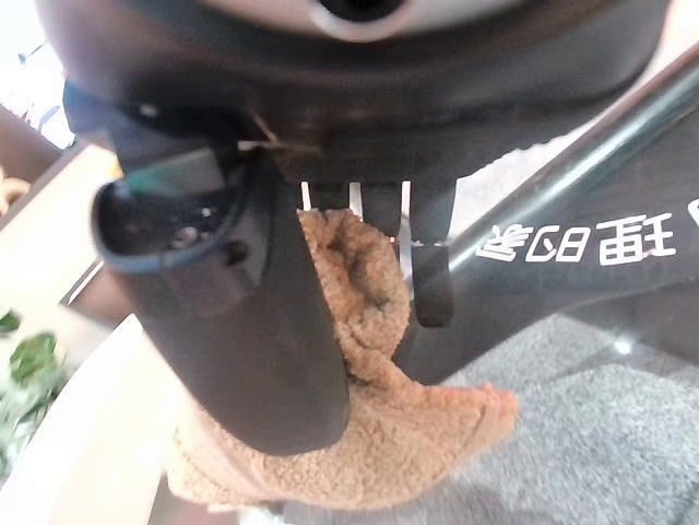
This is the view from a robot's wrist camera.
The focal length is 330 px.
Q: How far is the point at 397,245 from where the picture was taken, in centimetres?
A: 10.9
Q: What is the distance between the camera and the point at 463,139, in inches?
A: 2.3
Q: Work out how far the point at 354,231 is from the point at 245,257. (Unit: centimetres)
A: 4.2
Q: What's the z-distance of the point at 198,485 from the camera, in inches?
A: 4.8
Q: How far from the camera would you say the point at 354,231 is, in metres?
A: 0.091
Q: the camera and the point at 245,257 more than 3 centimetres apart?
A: Yes
